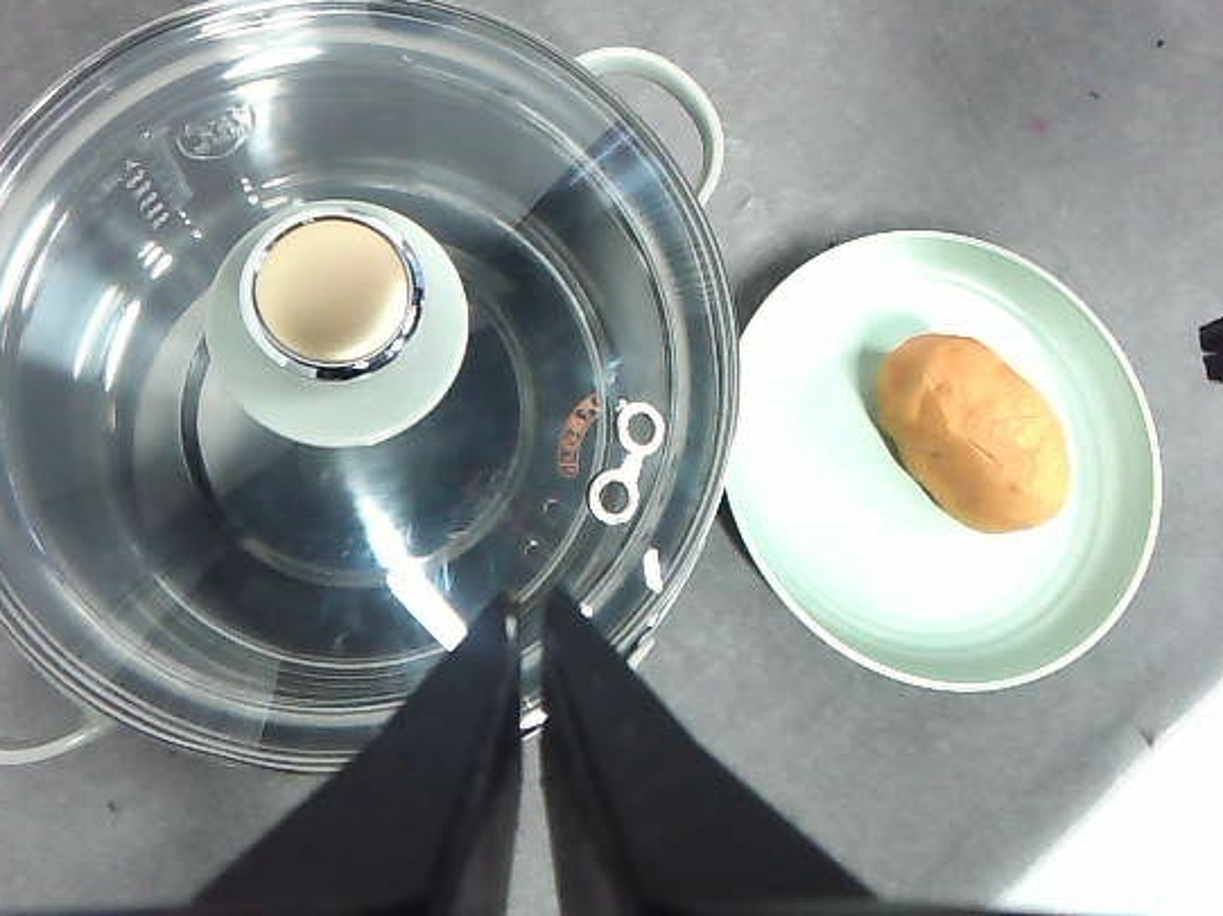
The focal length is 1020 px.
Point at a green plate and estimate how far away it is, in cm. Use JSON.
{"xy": [939, 605], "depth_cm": 46.5}
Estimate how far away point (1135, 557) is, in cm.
47.5
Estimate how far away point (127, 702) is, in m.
0.286
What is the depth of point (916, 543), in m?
0.471
